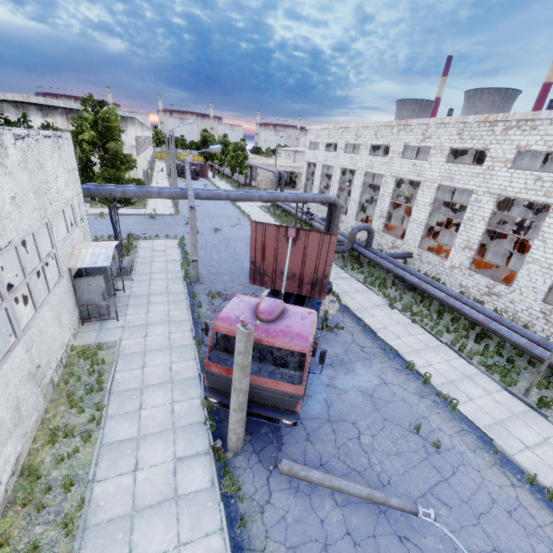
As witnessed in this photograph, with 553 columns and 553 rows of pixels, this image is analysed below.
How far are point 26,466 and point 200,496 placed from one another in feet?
15.6

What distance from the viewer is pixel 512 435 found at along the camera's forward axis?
9648mm

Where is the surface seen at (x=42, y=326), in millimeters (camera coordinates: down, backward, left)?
(1638, -9117, 7707)

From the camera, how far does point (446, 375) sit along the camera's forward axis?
475 inches

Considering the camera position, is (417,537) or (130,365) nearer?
(417,537)

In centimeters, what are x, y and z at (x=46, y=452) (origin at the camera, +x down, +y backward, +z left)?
(492, -773, 644)

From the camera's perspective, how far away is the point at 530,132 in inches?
611

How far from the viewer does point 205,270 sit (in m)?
19.5

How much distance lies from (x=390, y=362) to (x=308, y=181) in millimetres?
34340

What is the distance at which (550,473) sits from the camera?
8547 millimetres

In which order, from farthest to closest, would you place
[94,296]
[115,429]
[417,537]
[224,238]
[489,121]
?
[224,238] > [489,121] > [94,296] > [115,429] > [417,537]

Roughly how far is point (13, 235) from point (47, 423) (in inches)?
225

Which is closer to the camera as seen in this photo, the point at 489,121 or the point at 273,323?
the point at 273,323

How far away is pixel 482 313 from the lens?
15.3m

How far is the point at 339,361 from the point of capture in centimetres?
1223

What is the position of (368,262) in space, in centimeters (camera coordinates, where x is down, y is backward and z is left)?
(-120, -2319, -772)

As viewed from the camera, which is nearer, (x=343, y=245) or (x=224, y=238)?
(x=343, y=245)

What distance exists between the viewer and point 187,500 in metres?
7.01

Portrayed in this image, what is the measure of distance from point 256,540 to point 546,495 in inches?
328

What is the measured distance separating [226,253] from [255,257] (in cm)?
1282

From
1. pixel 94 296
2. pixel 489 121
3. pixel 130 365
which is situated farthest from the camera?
pixel 489 121

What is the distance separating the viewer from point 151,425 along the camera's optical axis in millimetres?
8734

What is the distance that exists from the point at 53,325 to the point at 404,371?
1397 cm
